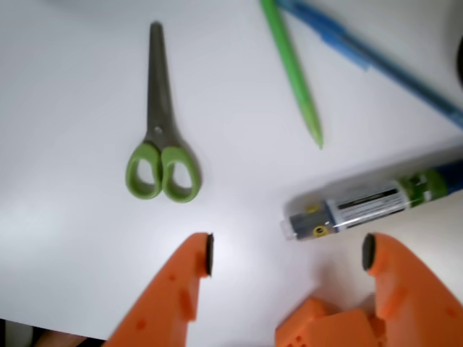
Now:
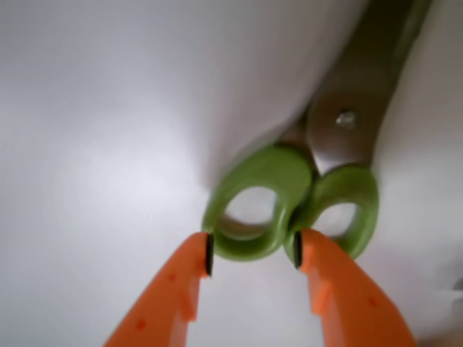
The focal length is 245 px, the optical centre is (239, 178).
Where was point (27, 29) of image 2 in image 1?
[64, 119]
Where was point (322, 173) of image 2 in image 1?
[160, 150]
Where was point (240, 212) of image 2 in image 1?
[142, 174]
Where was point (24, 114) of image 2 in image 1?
[64, 146]
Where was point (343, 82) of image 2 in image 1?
[152, 116]
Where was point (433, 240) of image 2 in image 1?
[237, 180]
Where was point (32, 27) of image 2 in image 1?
[65, 118]
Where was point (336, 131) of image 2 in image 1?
[157, 132]
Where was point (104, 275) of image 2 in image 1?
[97, 224]
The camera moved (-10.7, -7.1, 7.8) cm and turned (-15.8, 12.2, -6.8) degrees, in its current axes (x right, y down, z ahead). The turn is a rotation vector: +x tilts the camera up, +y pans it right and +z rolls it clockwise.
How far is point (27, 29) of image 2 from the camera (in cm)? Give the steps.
Same point in image 1: (64, 119)
Lens distortion: small
Without the rotation = (64, 119) rotated by (15.8, -12.2, 6.8) degrees = (-51, -18)
Disparity in x = -51 − 27 = -78 px
Pixels from centre = -51 − 239 = -290 px
Depth = (focal length × move right − pixels from centre × move ahead) / disparity = (245 × (-10.7) − (-290) × 7.8) / (-78) = (-2621.5 − (-2262)) / (-78) = -359.5 / (-78) = 4.6 cm
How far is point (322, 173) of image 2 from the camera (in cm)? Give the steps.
Same point in image 1: (160, 150)
Lens distortion: small
Without the rotation = (160, 150) rotated by (15.8, -12.2, 6.8) degrees = (96, 55)
Disparity in x = 96 − 322 = -226 px
Pixels from centre = 96 − 239 = -143 px
Depth = (focal length × move right − pixels from centre × move ahead) / disparity = (245 × (-10.7) − (-143) × 7.8) / (-226) = (-2621.5 − (-1115.4)) / (-226) = -1506.1 / (-226) = 6.7 cm
